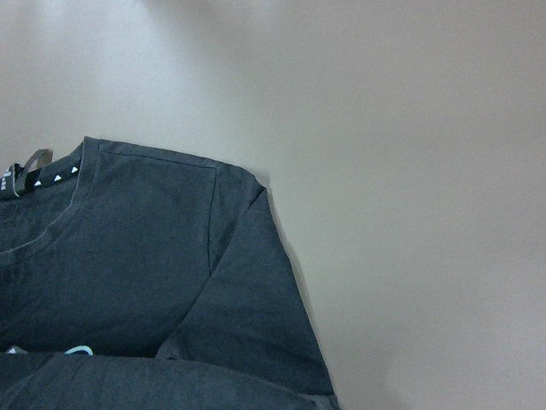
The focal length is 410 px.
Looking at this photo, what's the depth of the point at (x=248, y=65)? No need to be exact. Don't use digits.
four hundred thirty millimetres

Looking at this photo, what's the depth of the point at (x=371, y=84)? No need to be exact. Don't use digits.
three hundred ninety-nine millimetres

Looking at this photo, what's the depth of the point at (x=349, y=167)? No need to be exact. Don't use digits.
three hundred seventy-four millimetres

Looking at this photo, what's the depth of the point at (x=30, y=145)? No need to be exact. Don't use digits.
four hundred forty-one millimetres

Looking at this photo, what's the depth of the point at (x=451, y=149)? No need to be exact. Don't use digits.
three hundred sixty-four millimetres

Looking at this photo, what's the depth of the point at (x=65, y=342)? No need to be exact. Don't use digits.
three hundred fifty-six millimetres

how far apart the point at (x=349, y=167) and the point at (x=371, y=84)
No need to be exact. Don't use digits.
ninety millimetres

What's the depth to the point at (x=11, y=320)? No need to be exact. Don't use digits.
three hundred sixty-six millimetres

